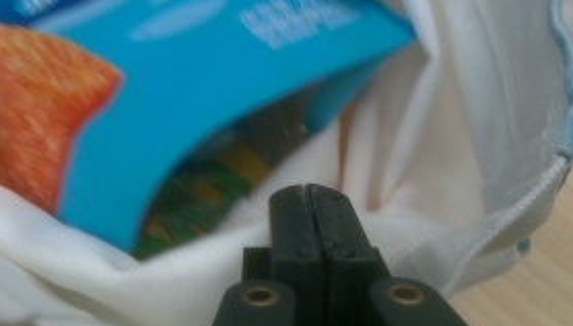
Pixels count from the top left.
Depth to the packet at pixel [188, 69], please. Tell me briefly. The packet at pixel [188, 69] is at a depth of 12 cm.
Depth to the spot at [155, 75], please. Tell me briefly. The spot at [155, 75] is at a depth of 12 cm.
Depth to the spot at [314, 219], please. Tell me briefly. The spot at [314, 219] is at a depth of 9 cm.
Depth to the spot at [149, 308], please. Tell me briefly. The spot at [149, 308] is at a depth of 8 cm.
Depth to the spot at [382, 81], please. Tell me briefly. The spot at [382, 81] is at a depth of 14 cm.
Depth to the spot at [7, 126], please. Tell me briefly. The spot at [7, 126] is at a depth of 12 cm.
